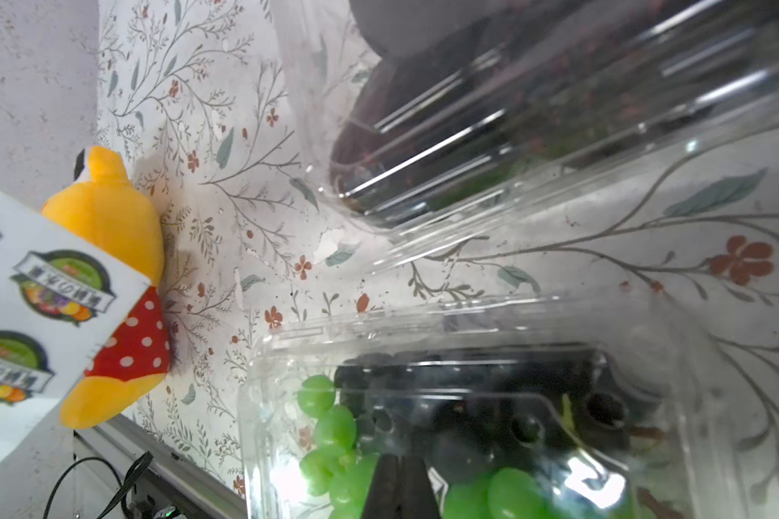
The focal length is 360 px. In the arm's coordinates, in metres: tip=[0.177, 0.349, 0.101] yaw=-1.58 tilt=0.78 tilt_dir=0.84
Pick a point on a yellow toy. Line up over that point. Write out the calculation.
Yellow toy: at (100, 207)
Where the gripper would land: (475, 426)
Gap right in the image ~ -0.305 m
Gap up in the image ~ 0.101 m
Image right, in the arm's axes = (cos(yaw), sin(yaw)) = (cos(-1.58), sin(-1.58)) = (-0.009, -1.000)
Image up, in the arm's axes = (-sin(yaw), cos(yaw)) = (1.000, -0.009)
Move = gap right * image right + gap up * image up = -0.305 * (-0.009, -1.000) + 0.101 * (1.000, -0.009) = (0.104, 0.304) m
Target = tip + move = (0.177, 0.349) + (0.104, 0.304) = (0.281, 0.653) m
Distance to move = sqrt(0.104**2 + 0.304**2) = 0.321 m
Lined up already (within 0.02 m)? 0.321 >= 0.02, so no
